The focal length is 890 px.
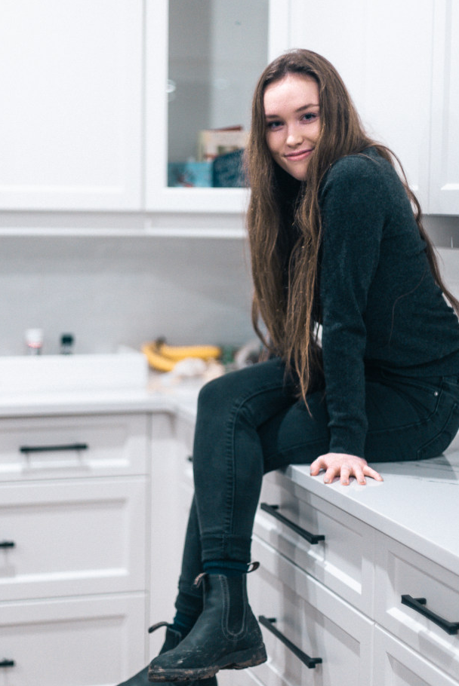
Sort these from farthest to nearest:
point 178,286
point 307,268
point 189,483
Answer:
point 178,286, point 189,483, point 307,268

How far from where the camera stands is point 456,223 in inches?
60.4

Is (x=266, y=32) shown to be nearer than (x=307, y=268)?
No

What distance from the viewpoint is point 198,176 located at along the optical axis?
2.24 metres

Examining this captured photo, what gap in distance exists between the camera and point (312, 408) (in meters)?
1.53

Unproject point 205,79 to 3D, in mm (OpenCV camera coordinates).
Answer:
(-60, -666, 2234)

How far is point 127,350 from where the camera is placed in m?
2.45

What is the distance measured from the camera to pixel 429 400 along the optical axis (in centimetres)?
150

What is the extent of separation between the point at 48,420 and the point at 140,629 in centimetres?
56

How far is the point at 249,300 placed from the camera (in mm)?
2654

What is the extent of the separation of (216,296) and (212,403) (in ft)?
3.68

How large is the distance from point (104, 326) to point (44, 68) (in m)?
0.76

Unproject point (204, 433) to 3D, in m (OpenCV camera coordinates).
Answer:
(-0.04, 0.15, 1.52)

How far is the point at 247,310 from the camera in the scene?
2662mm

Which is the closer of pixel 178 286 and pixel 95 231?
pixel 95 231

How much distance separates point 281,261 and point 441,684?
80cm

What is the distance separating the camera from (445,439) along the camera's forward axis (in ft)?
4.96

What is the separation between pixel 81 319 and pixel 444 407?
51.5 inches

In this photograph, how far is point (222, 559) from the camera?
1443 millimetres

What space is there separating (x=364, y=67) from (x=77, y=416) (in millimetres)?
989

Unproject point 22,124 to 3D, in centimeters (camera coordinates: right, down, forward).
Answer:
(-50, -52, 212)

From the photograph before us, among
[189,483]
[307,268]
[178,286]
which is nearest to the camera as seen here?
[307,268]

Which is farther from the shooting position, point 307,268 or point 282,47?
point 282,47
